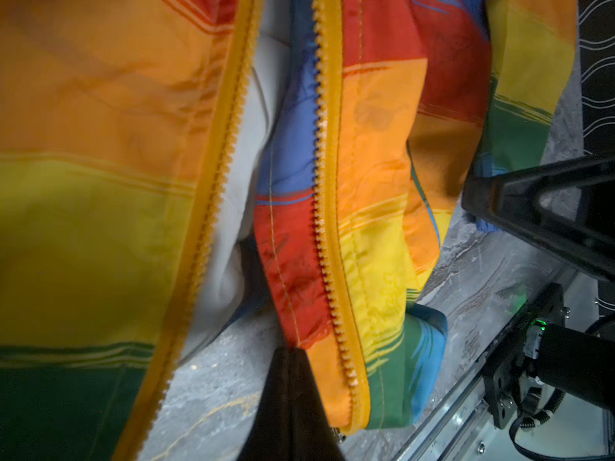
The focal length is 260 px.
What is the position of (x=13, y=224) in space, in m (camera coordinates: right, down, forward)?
(-0.081, -0.002, 0.066)

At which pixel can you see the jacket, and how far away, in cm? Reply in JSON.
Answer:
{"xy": [49, 179], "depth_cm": 6.8}

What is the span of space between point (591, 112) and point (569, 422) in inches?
18.13

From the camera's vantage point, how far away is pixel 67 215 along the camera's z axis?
7.2cm

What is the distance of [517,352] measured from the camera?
0.302 m

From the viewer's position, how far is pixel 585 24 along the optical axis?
409mm

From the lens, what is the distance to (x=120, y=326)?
8.3 cm

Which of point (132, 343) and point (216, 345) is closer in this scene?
point (132, 343)

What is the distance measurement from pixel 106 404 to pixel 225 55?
0.115m

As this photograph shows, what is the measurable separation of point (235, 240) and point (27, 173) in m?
0.061

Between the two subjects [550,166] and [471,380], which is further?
[471,380]

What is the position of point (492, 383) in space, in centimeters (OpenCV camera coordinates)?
(18.5, 14.3, 27.7)

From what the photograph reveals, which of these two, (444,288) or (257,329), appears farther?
(444,288)

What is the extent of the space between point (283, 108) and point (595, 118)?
60.2cm

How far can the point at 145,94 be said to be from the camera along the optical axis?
0.077 meters

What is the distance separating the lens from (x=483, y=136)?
193 mm

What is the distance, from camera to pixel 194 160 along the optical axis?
3.30 inches

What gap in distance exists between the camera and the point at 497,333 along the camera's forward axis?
29.9 centimetres
